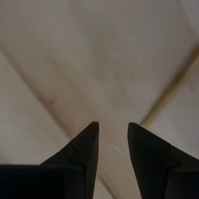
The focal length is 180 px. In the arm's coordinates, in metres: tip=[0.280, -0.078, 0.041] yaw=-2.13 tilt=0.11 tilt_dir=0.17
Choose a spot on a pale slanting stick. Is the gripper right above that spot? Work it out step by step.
Pale slanting stick: pixel (186, 72)
Spot straight below the gripper: (115, 105)
Gap right in the image ≈ 0.060 m
Gap up in the image ≈ 0.030 m
Image right, in the arm's axes = (cos(yaw), sin(yaw)) = (cos(-2.13), sin(-2.13)) = (-0.531, -0.848)
Image up, in the arm's axes = (-sin(yaw), cos(yaw)) = (0.848, -0.531)
Move = gap right × image right + gap up × image up = 0.060 × (-0.531, -0.848) + 0.030 × (0.848, -0.531) = (-0.006, -0.067) m
New position = tip + move = (0.280, -0.078) + (-0.006, -0.067) = (0.274, -0.145) m
Distance to move = √((-0.006)² + (-0.067)²) = 0.067 m
Lined up (within 0.02 m)? 0.067 ≥ 0.02, so no
